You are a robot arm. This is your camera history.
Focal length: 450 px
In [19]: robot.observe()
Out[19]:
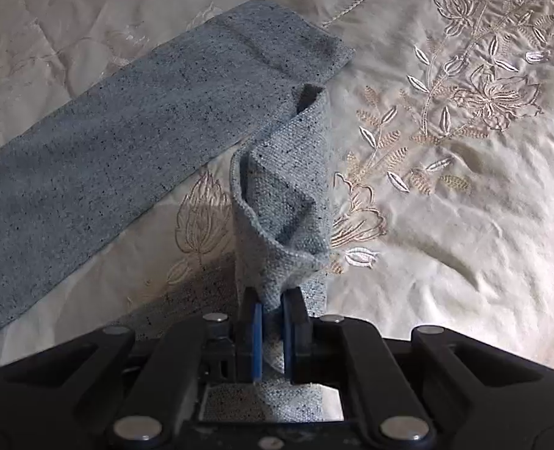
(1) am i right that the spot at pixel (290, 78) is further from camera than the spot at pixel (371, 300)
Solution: Yes.
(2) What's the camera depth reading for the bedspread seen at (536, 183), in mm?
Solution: 228 mm.
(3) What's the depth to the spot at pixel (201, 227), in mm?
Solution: 271 mm.
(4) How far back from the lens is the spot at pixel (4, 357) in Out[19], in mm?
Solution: 266 mm.
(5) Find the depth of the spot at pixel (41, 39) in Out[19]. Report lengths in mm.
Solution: 417 mm.
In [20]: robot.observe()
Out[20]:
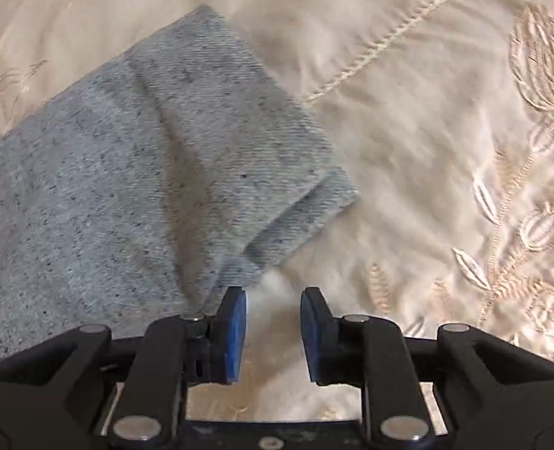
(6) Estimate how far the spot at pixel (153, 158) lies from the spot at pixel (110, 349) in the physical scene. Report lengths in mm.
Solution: 101 mm.
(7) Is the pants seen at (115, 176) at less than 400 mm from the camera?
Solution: Yes.
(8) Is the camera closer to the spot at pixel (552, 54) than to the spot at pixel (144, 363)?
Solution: No.
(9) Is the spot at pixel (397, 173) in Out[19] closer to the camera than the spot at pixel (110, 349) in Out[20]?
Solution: No.
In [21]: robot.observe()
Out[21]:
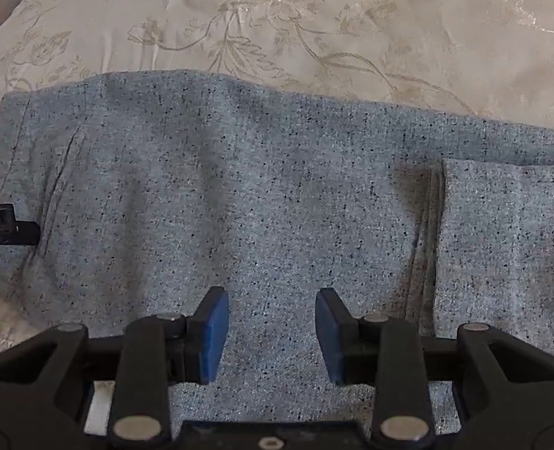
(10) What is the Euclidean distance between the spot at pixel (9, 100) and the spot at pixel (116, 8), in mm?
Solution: 165 mm.
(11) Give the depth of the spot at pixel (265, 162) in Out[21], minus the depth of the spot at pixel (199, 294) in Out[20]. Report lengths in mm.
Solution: 133 mm.
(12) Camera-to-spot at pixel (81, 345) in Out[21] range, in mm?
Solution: 82 mm.
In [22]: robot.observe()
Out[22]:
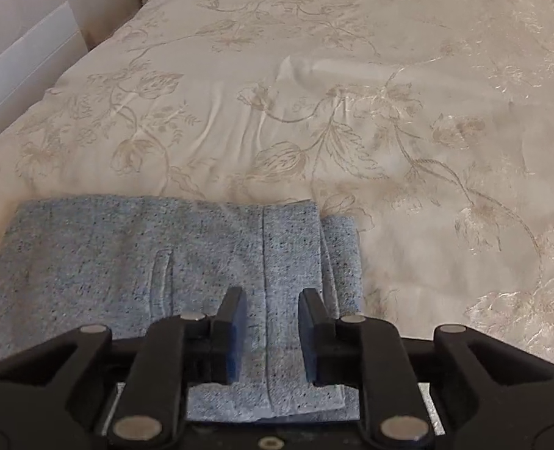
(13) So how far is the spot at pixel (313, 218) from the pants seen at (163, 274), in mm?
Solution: 110 mm.
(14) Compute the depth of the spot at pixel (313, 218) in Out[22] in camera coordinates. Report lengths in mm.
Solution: 317 mm.
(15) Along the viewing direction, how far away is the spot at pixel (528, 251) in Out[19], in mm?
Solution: 219 mm.
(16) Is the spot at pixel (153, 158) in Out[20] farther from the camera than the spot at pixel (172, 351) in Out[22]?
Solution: Yes.
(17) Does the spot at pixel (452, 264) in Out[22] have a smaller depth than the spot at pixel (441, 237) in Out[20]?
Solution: No.
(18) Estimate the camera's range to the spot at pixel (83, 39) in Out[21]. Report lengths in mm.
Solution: 412 mm.
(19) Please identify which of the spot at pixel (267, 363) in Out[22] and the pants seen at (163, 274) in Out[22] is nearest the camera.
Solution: The spot at pixel (267, 363) in Out[22].
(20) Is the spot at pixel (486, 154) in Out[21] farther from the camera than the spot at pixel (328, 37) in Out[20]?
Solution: Yes.
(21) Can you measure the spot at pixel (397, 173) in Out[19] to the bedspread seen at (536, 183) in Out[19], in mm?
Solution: 83 mm.
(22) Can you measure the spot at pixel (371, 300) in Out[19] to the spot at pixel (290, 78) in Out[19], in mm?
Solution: 166 mm.
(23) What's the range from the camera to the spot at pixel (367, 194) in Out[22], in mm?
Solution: 369 mm.
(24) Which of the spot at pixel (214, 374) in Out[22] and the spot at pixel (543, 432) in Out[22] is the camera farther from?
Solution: The spot at pixel (214, 374) in Out[22].
